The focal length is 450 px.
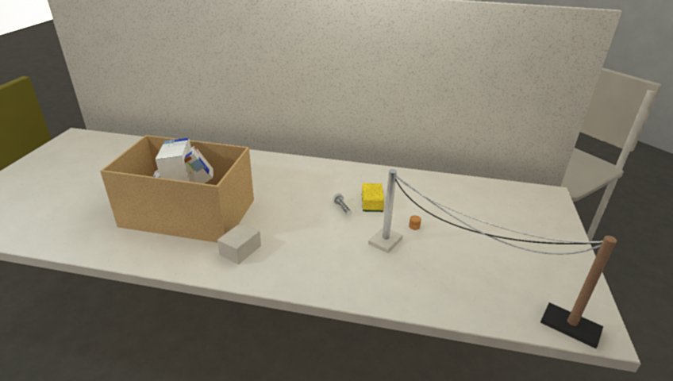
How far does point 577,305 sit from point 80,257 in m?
1.10

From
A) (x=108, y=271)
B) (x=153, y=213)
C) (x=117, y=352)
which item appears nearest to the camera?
(x=108, y=271)

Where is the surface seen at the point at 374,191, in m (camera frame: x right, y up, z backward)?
(0.108, -0.003, -1.263)

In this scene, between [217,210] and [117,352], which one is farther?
[117,352]

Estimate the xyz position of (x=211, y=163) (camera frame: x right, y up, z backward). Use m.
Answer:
(-0.345, 0.073, -1.242)

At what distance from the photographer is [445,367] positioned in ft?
5.43

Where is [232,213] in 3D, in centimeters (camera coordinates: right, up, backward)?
(-26.4, -5.9, -113.6)

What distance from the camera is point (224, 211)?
1.08 meters

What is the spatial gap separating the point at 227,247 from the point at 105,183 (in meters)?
0.34

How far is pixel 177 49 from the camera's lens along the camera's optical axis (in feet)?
4.88

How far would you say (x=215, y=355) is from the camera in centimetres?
167.8

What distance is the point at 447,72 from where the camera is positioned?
1.35 m

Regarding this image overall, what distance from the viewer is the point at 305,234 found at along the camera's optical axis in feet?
3.81

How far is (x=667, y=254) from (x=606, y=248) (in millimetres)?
1845

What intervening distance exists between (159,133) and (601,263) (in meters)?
1.48

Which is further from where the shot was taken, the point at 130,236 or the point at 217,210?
the point at 130,236

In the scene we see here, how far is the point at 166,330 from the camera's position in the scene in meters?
1.77

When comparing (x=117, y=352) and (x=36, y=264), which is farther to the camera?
(x=117, y=352)

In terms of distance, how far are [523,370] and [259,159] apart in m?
1.23

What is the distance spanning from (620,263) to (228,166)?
6.391 ft

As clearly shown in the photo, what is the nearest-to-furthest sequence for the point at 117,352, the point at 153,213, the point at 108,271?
the point at 108,271, the point at 153,213, the point at 117,352

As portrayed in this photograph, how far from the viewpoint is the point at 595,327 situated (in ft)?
2.98

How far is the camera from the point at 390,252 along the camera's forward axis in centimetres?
111.2
